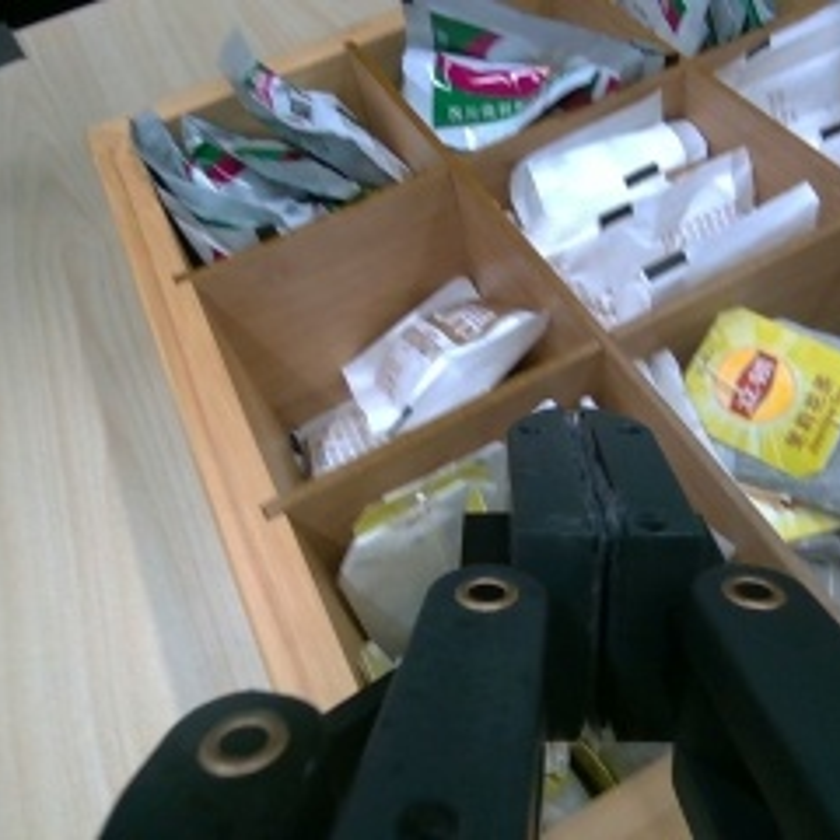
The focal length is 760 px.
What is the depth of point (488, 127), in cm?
21.5
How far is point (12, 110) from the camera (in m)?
0.37
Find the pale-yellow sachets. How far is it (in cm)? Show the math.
Position in the image: (414, 533)
Edges: (358, 614), (482, 448)
Size in pixels = sqrt((482 - 358)^2 + (614 - 448)^2) = 207 px
Real size ≈ 3.8 cm
Depth = focal length * real size / size in pixels = 760 * 3.8 / 207 = 14.0 cm
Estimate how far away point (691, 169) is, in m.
0.20
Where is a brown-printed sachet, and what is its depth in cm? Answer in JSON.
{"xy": [442, 358], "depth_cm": 16.9}
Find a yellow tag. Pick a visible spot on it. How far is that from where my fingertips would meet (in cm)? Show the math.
Where the fingertips would meet: pixel (566, 463), depth ≈ 11.2 cm
Yellow tag: pixel (817, 411), depth ≈ 15.0 cm
Ahead = object depth - fingertip depth = 15.0 - 11.2 = 3.8 cm
Right of the fingertips ≈ 5.3 cm
Down from the fingertips ≈ -0.8 cm
Straight-line distance = sqrt(ahead^2 + right^2 + down^2) = sqrt(3.8^2 + 5.3^2 + (-0.8)^2) = 6.6 cm
